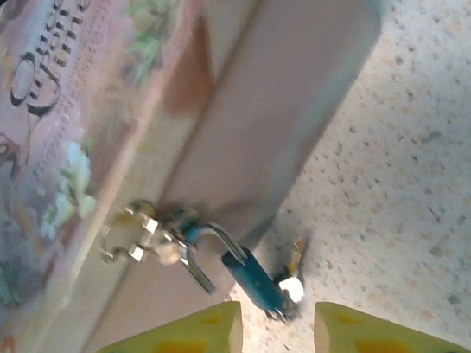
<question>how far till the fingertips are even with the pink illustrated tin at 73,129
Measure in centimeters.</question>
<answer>4.6</answer>
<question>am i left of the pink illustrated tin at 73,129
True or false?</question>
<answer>False.</answer>
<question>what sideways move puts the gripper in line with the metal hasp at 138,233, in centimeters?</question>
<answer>4.5 left</answer>
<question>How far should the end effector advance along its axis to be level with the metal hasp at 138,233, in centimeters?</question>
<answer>2.3</answer>
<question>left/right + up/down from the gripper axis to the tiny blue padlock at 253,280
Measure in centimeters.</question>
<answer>1.0 left, 2.1 down</answer>
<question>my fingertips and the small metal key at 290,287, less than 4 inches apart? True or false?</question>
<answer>True.</answer>
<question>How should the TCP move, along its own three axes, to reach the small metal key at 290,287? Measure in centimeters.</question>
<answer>0.6 right, 3.4 down, 5.1 forward</answer>
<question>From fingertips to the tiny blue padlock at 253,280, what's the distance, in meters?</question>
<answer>0.046</answer>
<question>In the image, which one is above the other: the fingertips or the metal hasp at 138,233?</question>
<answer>The metal hasp at 138,233.</answer>
